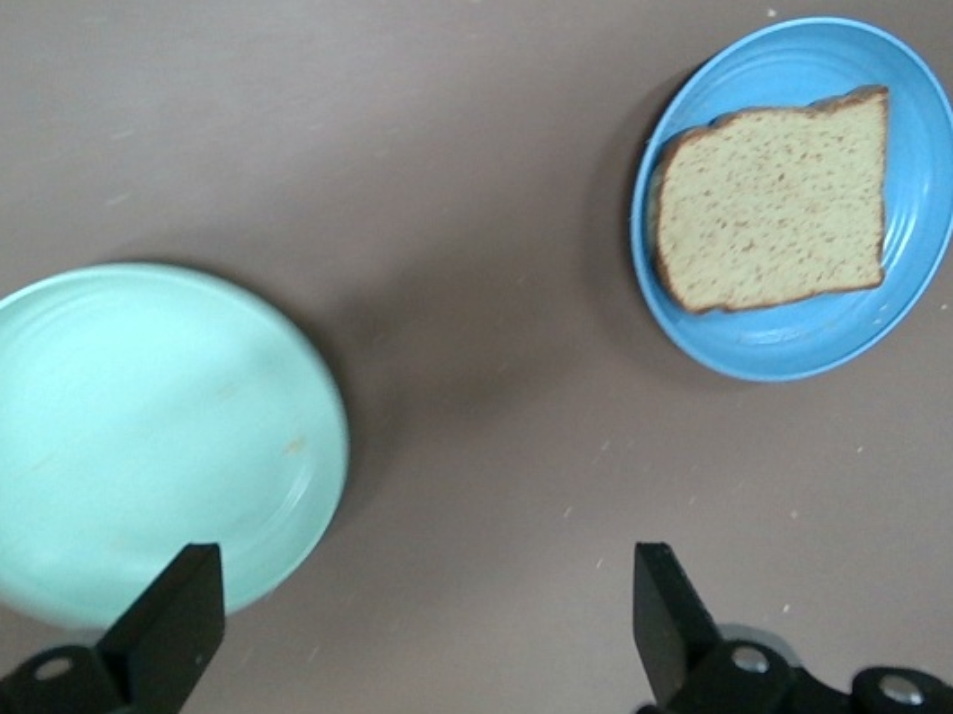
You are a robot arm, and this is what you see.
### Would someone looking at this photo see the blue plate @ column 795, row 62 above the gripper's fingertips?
yes

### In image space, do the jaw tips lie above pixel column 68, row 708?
yes

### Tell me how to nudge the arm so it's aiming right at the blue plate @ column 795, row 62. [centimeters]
right: 18.3 centimeters; up: 16.8 centimeters

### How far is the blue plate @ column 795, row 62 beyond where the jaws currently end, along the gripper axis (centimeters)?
around 22.6 centimeters

